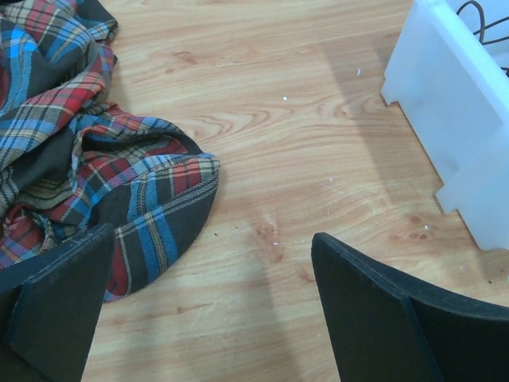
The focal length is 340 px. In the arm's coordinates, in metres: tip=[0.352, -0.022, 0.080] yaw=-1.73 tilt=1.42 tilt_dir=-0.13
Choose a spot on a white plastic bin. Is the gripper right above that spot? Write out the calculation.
White plastic bin: pixel (477, 123)
Where the gripper would land: (229, 282)
Gap right in the picture: about 0.135 m
Gap up in the picture: about 0.064 m
Picture right, in the arm's axes = (cos(yaw), sin(yaw)) = (cos(-1.73), sin(-1.73)) = (-0.159, -0.987)
Picture up, in the arm's axes = (-sin(yaw), cos(yaw)) = (0.987, -0.159)
Move = gap right * picture right + gap up * picture up = 0.135 * (-0.159, -0.987) + 0.064 * (0.987, -0.159) = (0.042, -0.143) m
Goal = tip + move = (0.352, -0.022) + (0.042, -0.143) = (0.394, -0.165) m
Distance to move = sqrt(0.042^2 + (-0.143)^2) = 0.149 m
Lined up (within 0.02 m)? 0.149 >= 0.02, so no
